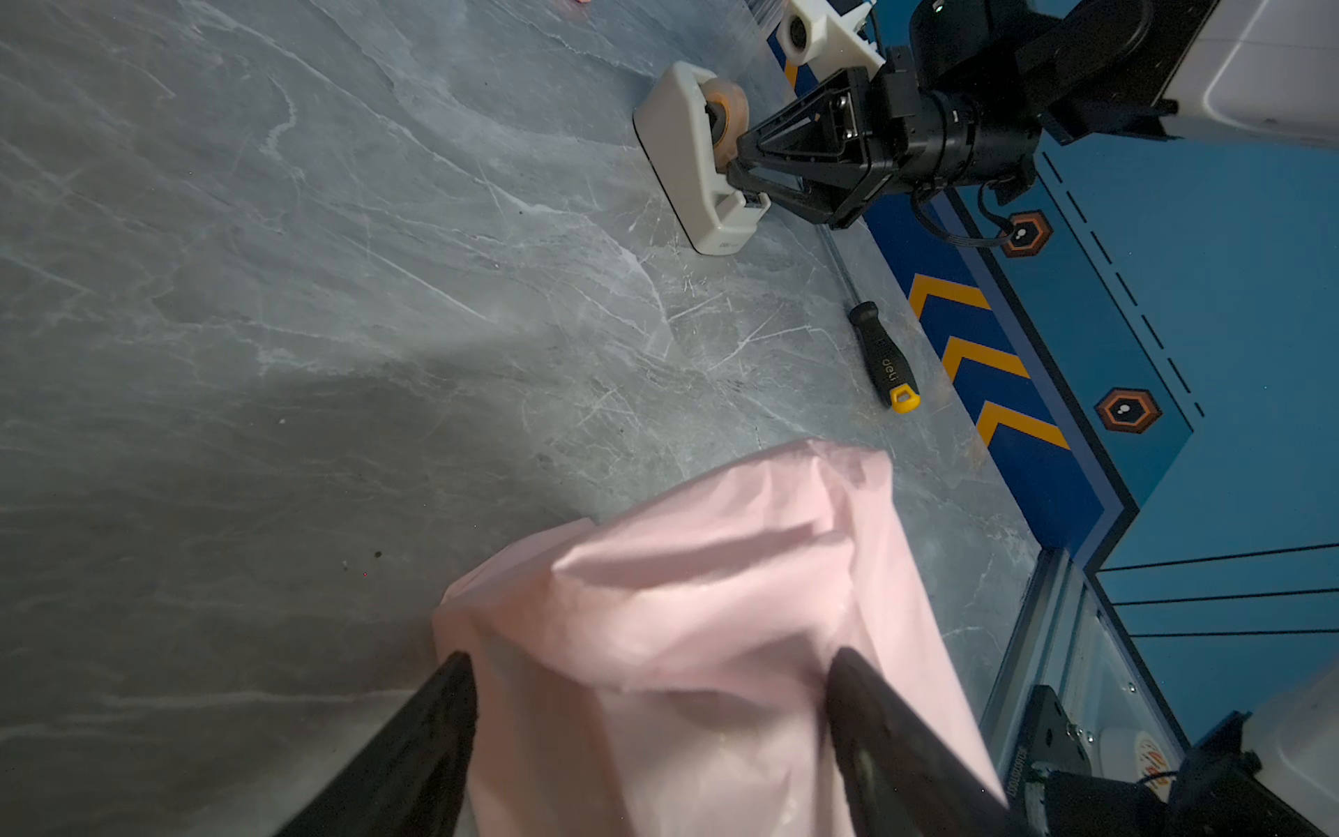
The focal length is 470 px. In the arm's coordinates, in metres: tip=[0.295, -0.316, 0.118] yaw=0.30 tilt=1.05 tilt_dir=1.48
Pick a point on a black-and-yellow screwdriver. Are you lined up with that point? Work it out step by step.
Black-and-yellow screwdriver: at (886, 361)
Where the gripper would land, going straight down: (649, 681)
Gap right in the image ≈ 0.302 m
Gap up in the image ≈ 0.216 m
Image right, in the arm's axes = (cos(yaw), sin(yaw)) = (cos(0.30), sin(0.30)) = (0.955, 0.296)
Image up, in the arm's axes = (-sin(yaw), cos(yaw)) = (-0.296, 0.955)
Move = gap right × image right + gap up × image up = 0.302 × (0.955, 0.296) + 0.216 × (-0.296, 0.955) = (0.224, 0.296) m
Target = tip + move = (0.295, -0.316) + (0.224, 0.296) = (0.519, -0.020) m
Distance to move = √(0.224² + 0.296²) = 0.371 m
Lined up (within 0.02 m)? 0.371 ≥ 0.02, so no
